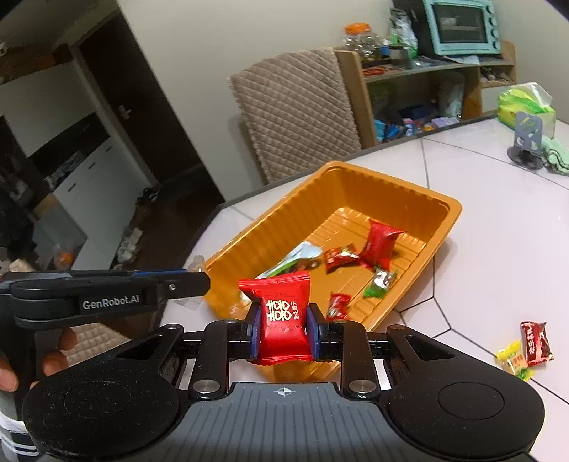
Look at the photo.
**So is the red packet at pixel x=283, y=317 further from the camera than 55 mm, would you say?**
Yes.

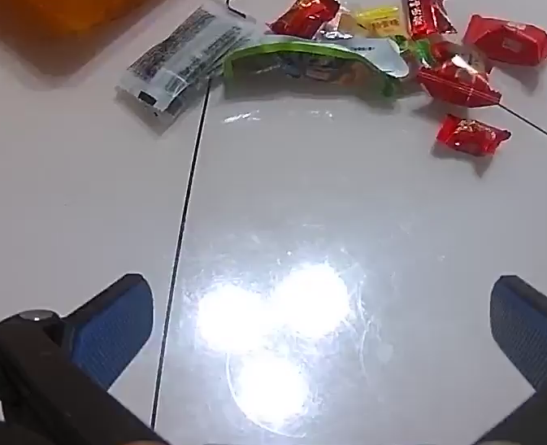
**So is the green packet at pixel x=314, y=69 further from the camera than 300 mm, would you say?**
Yes.

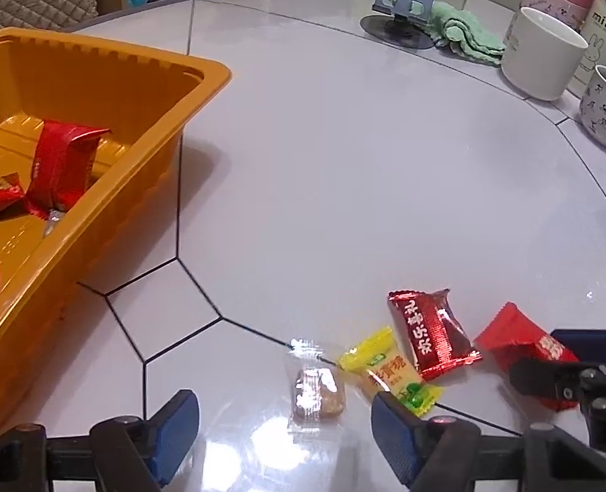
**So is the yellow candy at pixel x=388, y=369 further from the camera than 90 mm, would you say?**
Yes.

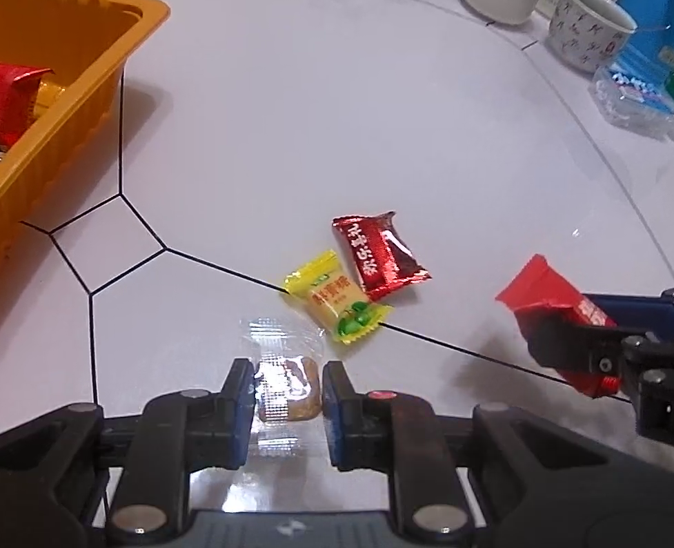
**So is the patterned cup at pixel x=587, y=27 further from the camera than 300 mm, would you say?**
Yes.

